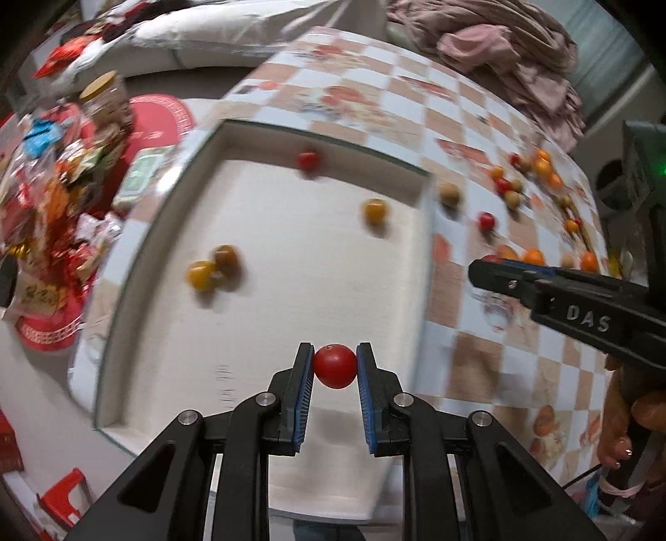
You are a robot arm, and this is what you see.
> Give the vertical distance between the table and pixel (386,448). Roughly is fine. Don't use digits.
five inches
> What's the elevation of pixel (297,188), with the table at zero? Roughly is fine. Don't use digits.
zero inches
